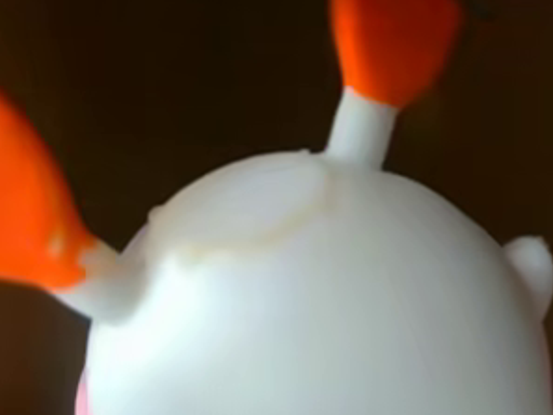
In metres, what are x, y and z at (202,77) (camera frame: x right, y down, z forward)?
(-0.019, -0.032, 0.153)

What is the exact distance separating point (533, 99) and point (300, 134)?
52mm

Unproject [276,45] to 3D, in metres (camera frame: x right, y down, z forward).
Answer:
(0.000, -0.038, 0.146)

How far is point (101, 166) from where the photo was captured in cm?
16.6

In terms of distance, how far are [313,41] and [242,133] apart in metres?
0.03

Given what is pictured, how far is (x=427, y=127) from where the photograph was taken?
14.0 centimetres

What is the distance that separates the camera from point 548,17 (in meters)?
0.13

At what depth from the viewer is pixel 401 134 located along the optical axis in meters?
0.14

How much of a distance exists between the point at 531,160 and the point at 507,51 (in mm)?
24

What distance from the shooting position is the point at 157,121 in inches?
6.24

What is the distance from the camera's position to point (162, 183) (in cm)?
16.2

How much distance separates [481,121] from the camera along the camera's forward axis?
5.38 inches

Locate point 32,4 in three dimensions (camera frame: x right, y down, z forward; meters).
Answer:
(-0.065, -0.054, 0.162)

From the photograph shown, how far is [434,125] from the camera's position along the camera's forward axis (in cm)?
14.0

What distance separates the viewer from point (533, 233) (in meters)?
0.14

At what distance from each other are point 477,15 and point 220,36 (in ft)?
0.19

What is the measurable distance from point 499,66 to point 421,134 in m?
0.02
